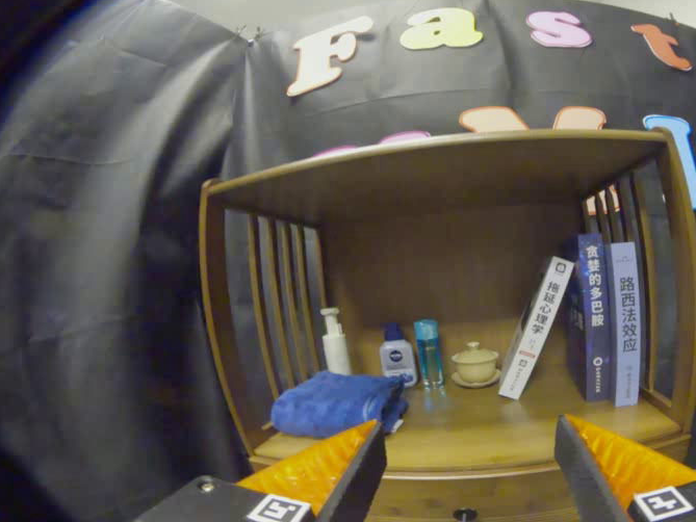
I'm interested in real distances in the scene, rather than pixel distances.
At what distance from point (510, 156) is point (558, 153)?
5.6 centimetres

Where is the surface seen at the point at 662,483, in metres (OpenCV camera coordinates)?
(0.081, 0.073, 0.043)

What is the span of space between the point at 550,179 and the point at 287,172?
0.356 meters

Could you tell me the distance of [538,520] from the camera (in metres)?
0.229

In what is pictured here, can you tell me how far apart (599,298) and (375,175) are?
34.5 cm

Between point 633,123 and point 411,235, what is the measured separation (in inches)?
24.98

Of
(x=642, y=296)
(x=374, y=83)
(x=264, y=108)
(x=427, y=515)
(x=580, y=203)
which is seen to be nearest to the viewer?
(x=427, y=515)

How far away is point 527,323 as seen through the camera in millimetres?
429

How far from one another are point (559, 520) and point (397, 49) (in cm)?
115.0

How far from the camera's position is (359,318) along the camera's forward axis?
0.690 meters

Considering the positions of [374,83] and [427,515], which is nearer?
[427,515]

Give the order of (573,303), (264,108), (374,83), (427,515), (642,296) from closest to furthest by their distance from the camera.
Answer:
(427,515) → (642,296) → (573,303) → (374,83) → (264,108)

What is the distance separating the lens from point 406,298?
661 mm

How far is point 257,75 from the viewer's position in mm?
921

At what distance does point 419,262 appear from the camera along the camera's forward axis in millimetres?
658

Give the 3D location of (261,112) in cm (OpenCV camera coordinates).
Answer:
(-29.1, -48.4, 88.8)

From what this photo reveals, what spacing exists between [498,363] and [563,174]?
0.423m

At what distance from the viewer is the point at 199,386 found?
74.6 centimetres

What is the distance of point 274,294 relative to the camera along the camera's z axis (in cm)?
52.7

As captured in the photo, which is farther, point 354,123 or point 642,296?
point 354,123

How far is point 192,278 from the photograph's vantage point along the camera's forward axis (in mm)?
812

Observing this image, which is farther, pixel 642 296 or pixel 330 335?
pixel 330 335

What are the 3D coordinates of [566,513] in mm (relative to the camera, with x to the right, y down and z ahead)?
(210, 329, 218)
